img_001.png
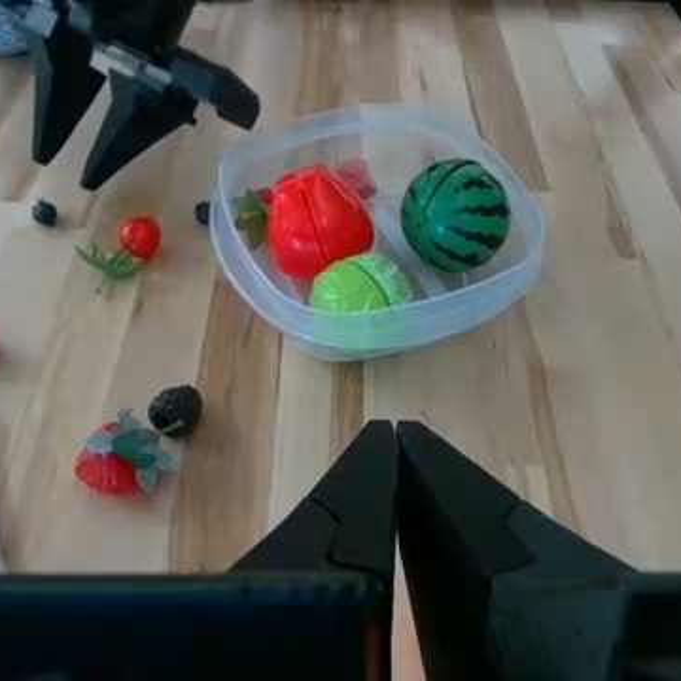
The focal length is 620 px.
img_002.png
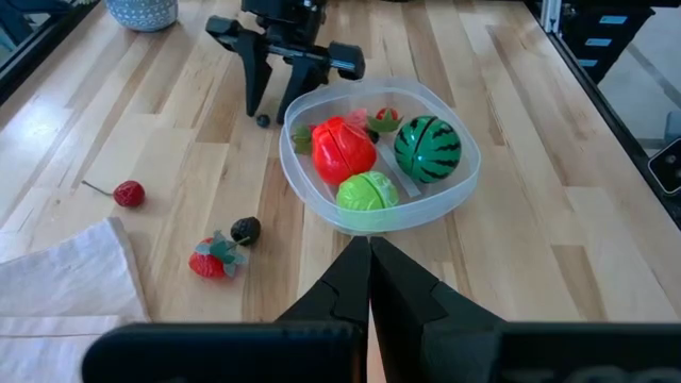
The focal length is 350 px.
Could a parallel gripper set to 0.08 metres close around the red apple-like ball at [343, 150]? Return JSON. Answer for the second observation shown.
{"result": true}
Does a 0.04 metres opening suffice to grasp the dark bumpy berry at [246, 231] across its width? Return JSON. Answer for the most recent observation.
{"result": true}
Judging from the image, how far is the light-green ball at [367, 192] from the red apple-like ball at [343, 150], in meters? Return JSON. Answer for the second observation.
{"result_m": 0.046}
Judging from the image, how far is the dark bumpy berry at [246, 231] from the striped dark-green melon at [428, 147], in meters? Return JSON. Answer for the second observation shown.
{"result_m": 0.173}
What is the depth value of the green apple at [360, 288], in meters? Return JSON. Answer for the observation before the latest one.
{"result_m": 0.301}
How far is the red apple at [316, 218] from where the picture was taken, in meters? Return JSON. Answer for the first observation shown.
{"result_m": 0.328}
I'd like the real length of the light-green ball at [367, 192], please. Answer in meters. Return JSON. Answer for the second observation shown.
{"result_m": 0.050}
